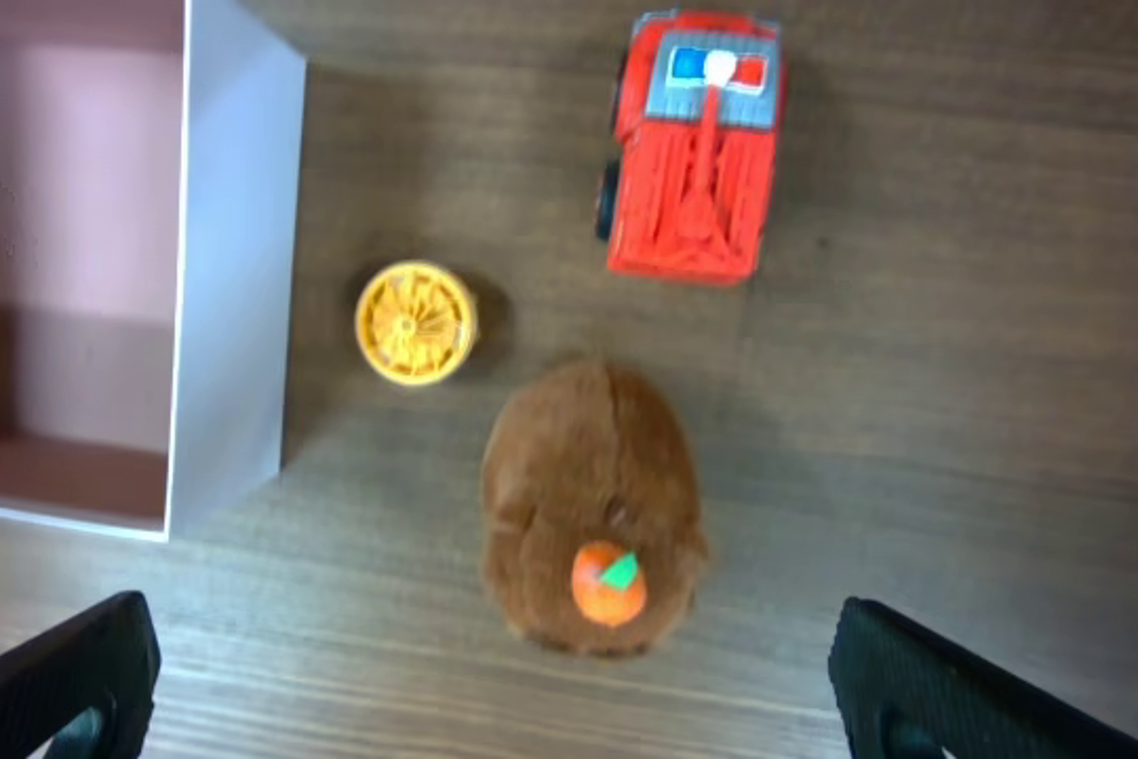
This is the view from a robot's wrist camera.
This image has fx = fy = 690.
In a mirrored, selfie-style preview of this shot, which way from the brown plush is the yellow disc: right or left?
right

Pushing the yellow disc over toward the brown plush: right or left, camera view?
right

